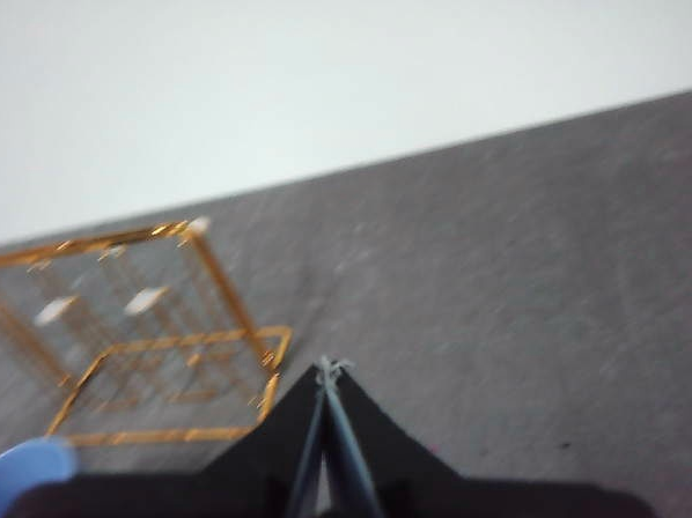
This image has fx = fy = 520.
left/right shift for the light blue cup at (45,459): 0.20 m to the left
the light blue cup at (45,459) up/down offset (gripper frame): 0.18 m down
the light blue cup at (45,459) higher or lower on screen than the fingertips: lower
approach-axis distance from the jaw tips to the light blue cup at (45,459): 0.19 m
